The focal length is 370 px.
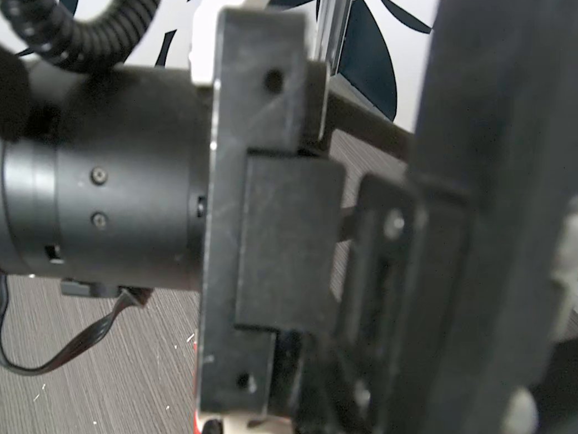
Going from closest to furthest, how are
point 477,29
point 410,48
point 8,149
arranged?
point 477,29 < point 8,149 < point 410,48

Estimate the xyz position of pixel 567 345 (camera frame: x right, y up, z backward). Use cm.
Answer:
(4.5, -2.0, -7.1)

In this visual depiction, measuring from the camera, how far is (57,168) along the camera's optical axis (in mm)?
73

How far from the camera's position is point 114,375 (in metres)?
0.361

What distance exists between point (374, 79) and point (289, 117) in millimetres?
601

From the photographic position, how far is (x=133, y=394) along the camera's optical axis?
1.163 feet

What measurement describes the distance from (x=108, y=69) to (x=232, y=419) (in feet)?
0.264

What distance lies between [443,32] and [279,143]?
0.078 ft

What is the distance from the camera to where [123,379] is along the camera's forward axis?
14.20 inches

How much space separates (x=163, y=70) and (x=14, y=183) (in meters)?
0.041

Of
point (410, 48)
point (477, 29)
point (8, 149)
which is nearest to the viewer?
point (477, 29)

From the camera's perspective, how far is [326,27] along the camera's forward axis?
24.19 inches

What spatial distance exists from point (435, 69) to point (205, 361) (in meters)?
0.053

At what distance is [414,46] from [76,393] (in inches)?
22.25

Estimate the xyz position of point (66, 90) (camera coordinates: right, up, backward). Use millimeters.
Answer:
(-50, 26, -76)

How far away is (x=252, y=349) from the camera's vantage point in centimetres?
6.2

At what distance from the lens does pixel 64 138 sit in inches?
2.89

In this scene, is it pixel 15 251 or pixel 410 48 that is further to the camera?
pixel 410 48

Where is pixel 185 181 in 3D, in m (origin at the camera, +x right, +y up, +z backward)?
(-0.023, 0.007, -0.077)

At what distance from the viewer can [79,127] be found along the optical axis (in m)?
0.074

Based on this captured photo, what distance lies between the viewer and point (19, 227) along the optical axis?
7.6 cm

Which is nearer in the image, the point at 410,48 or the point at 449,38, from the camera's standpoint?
the point at 449,38

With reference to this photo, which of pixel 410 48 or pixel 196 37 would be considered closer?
pixel 196 37
